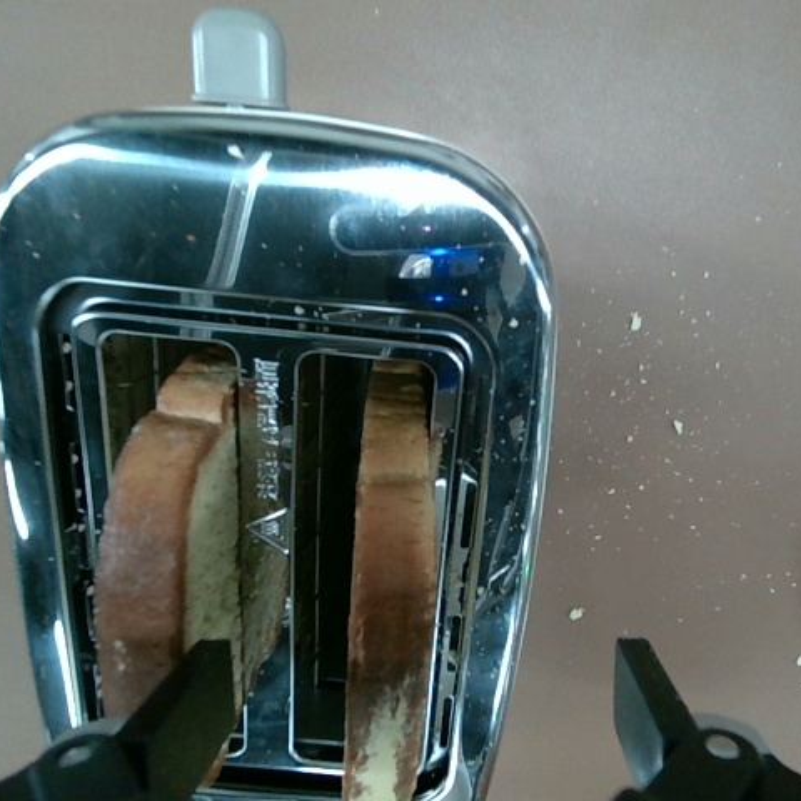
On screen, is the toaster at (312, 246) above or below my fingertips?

Above

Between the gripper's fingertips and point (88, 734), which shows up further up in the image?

The gripper's fingertips

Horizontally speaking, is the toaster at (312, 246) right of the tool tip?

No

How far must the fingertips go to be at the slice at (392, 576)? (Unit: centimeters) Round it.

4

